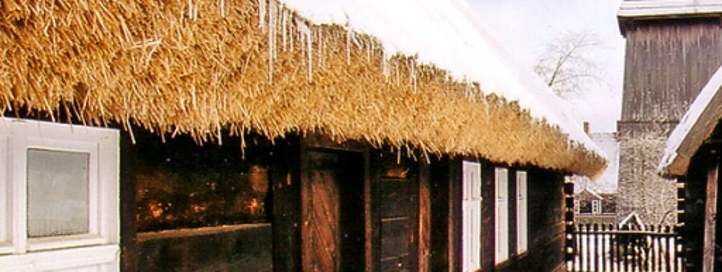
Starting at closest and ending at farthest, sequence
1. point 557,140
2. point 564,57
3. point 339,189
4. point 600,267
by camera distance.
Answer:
point 339,189
point 557,140
point 600,267
point 564,57

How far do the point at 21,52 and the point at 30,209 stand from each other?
73 centimetres

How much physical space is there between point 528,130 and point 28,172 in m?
4.83

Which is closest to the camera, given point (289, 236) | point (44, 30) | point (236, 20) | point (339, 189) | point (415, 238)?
point (44, 30)

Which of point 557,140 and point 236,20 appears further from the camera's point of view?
point 557,140

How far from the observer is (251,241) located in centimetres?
410

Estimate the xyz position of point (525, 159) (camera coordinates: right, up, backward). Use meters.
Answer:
(1.47, -0.22, -8.25)

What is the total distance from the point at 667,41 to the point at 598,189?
53.9 ft

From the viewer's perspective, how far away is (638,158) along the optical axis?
27241 mm

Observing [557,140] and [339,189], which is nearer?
[339,189]

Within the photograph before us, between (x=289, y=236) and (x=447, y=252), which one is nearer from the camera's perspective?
(x=289, y=236)

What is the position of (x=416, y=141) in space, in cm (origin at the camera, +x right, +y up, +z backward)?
(29, -3, -475)

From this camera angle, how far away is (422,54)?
13.8 feet

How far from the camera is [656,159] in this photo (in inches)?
1058

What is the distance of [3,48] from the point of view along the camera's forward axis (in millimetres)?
2209

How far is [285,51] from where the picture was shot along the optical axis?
301cm

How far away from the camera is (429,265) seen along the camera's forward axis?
6.84 metres

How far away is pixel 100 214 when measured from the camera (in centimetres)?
311

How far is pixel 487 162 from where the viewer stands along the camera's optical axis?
900cm

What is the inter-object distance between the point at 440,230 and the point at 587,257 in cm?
1002

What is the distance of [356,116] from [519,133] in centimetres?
327

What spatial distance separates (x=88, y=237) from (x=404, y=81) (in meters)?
1.50

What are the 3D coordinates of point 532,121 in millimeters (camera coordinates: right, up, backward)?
(1333, 109, -7172)
